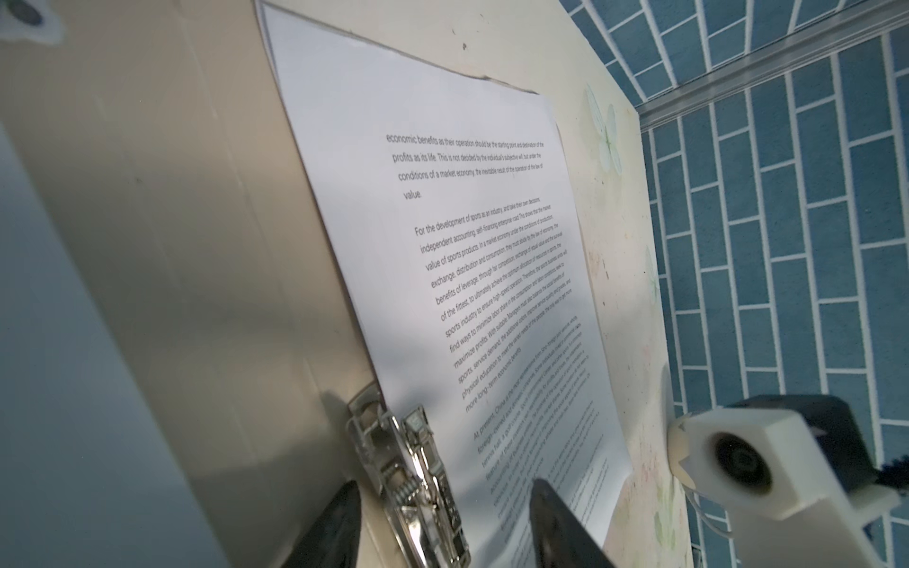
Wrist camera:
**Looking at the image, does the folder sit to the right of the end effector? (yes/no)**
No.

**Estimate the straight-line distance from the gripper tips to the silver clip. Report lengths in cm.**
1.8

**how far ahead of the gripper tips is the folder along its axis
Report lengths in cm.**
4.0

**How far above or below the gripper's pointing line is the folder in the wrist camera image? Report lengths in cm. Positive means up.**
2.7

